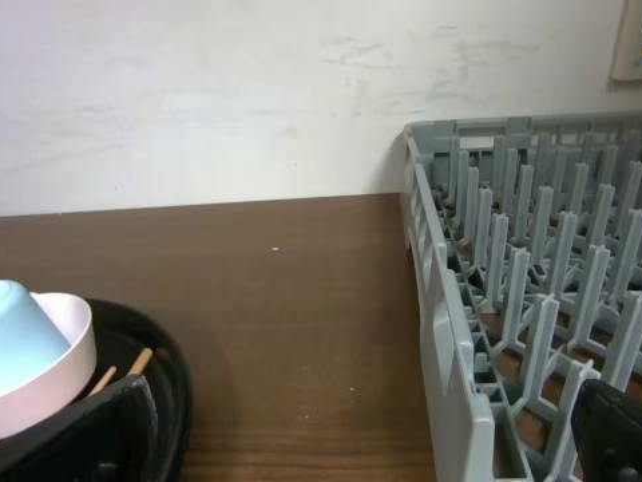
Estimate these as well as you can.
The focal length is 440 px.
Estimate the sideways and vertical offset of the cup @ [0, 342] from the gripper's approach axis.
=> Left 23.7 centimeters, down 10.9 centimeters.
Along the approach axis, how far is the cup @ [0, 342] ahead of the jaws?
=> 15.7 centimeters.
